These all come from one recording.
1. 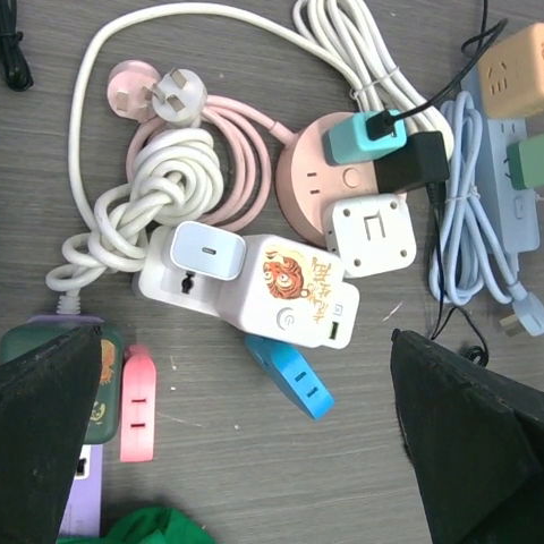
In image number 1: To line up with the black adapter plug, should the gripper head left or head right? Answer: right
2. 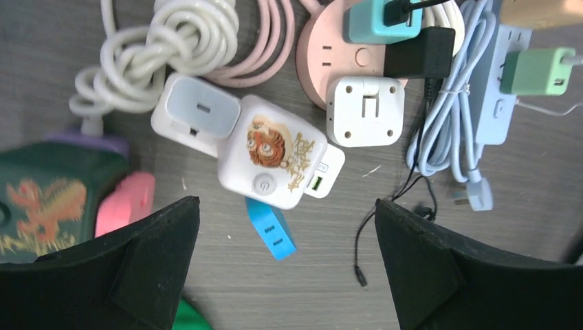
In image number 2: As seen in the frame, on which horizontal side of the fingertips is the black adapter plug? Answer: right
